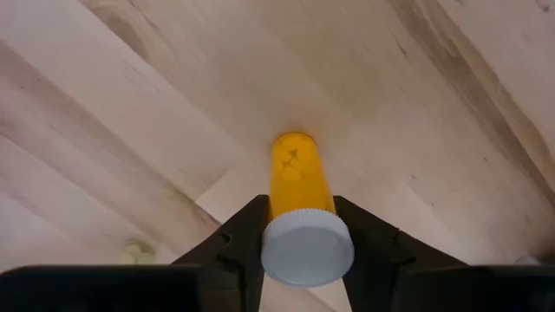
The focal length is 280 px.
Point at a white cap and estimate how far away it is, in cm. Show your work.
Position in the image: (307, 243)
Endpoints: (263, 247), (353, 247)
Apparent size = 353 - 263 = 90 px
True size ≈ 2.3 cm
Distance = focal length × true size / apparent size = 280 × 2.3 / 90 = 7.2 cm
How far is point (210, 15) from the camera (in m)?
0.105
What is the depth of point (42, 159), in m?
0.159
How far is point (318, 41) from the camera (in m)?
0.103
